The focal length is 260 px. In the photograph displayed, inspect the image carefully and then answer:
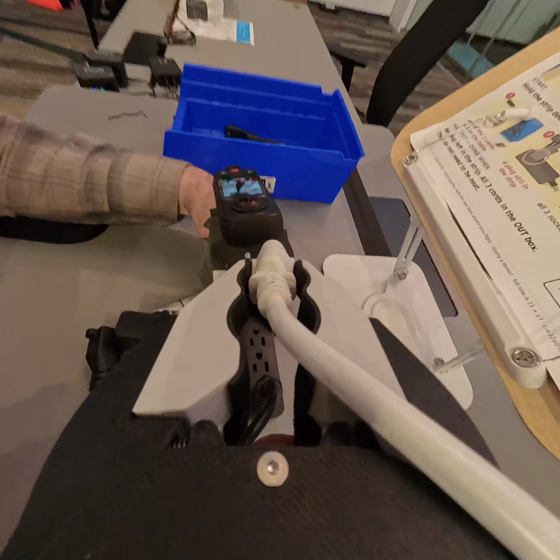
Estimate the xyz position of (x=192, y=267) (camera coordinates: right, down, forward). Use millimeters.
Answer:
(-121, -16, 356)

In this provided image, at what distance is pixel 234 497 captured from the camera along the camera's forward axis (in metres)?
0.04

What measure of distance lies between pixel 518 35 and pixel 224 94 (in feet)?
20.34

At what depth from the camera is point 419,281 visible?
0.41 meters

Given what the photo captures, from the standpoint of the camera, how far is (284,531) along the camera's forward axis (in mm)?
41

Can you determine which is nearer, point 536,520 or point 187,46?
point 536,520

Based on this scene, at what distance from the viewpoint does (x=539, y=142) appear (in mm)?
218

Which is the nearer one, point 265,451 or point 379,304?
point 265,451

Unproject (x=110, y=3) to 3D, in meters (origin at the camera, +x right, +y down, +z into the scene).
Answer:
(-1.060, -1.716, 1.653)

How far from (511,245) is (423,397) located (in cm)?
19.3

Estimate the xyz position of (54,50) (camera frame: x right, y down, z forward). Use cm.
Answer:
(-172.7, -174.5, 199.7)

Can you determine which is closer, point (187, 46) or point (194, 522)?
point (194, 522)

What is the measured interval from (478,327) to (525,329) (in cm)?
2.6

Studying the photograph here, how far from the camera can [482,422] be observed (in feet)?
1.03

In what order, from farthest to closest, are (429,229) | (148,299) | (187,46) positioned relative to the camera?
(187,46)
(148,299)
(429,229)

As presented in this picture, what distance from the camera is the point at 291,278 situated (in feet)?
0.41

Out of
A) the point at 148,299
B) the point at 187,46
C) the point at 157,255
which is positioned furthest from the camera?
the point at 187,46

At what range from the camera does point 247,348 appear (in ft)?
0.93

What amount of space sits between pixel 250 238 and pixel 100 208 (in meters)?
0.23

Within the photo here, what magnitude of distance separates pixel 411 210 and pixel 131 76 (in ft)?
2.61

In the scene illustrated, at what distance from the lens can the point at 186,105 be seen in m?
0.48

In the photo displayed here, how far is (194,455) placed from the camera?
4.9 centimetres

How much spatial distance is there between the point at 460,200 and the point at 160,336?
0.26 meters
